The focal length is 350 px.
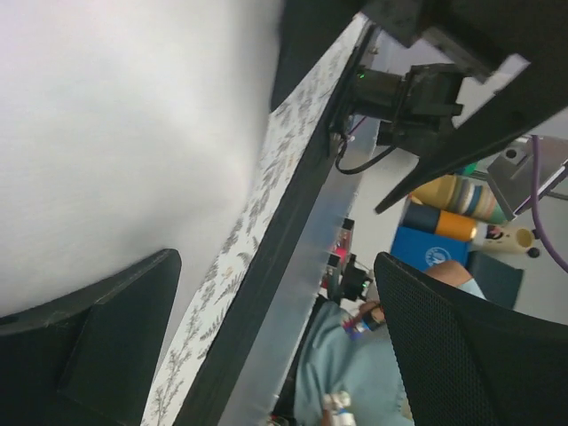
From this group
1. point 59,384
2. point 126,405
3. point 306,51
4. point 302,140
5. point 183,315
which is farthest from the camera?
point 302,140

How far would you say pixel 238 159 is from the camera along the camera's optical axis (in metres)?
0.236

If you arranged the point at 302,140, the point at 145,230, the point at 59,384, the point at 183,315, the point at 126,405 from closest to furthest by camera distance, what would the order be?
the point at 59,384 → the point at 126,405 → the point at 145,230 → the point at 183,315 → the point at 302,140

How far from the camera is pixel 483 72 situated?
0.565 feet

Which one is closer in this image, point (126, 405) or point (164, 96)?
point (126, 405)

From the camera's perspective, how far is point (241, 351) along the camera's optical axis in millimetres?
391

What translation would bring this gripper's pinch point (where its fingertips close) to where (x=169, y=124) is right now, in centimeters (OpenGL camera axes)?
(-4.8, 6.0, -1.2)

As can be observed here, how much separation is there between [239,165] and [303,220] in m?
0.239

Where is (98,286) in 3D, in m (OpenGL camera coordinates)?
(-0.051, -0.020, -0.099)

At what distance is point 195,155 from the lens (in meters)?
0.188

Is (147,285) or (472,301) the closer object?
(472,301)

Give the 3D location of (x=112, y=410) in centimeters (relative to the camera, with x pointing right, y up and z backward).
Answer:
(-4.4, -5.2, -9.2)

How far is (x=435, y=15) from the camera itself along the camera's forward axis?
172mm

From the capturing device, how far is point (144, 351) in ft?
0.369

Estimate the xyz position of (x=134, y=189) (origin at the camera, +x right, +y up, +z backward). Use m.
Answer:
(-0.063, 0.012, -0.153)

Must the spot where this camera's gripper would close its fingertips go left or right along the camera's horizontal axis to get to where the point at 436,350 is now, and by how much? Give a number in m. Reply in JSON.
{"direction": "right", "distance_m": 0.043}

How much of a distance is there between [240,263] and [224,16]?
192 mm

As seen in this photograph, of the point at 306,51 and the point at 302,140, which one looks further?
the point at 302,140

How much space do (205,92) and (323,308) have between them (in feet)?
3.293

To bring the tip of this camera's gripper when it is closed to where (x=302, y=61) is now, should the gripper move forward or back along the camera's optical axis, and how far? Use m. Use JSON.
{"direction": "forward", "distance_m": 0.046}

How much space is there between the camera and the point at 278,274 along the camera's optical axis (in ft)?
1.432

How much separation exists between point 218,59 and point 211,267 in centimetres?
13.9

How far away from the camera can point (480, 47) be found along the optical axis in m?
0.169

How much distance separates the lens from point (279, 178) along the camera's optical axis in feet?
1.070

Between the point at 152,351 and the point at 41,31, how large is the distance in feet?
0.344

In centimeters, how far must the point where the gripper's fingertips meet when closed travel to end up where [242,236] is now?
14.2

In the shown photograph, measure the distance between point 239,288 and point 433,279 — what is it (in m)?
0.238
